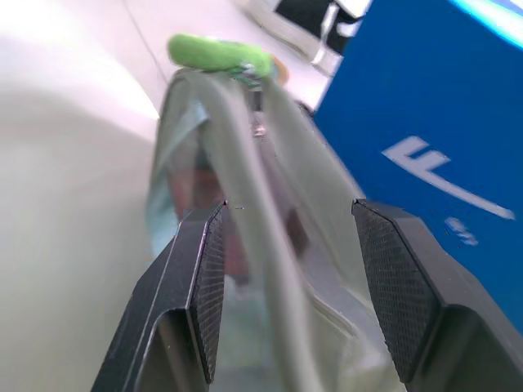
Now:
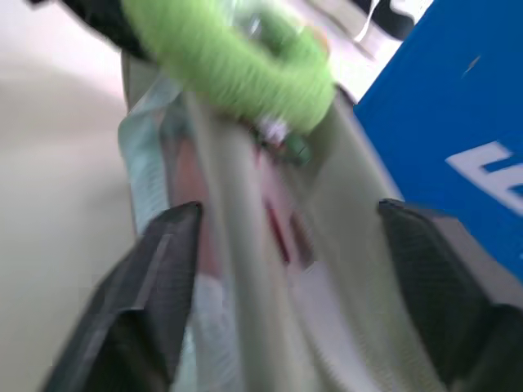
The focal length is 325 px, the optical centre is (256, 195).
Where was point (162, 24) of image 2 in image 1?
moved
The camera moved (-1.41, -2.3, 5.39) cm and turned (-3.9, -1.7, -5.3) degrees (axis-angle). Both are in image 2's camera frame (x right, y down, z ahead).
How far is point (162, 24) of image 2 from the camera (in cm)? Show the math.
In image 1: it moved, so can't triangulate
Estimated depth ≈ 8.5 cm
